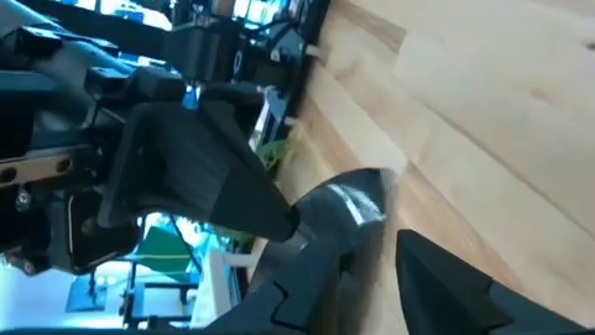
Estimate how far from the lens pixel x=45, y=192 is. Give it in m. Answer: 0.161 m
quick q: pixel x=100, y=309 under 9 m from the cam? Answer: yes
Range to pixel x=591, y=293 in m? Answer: 0.173 m
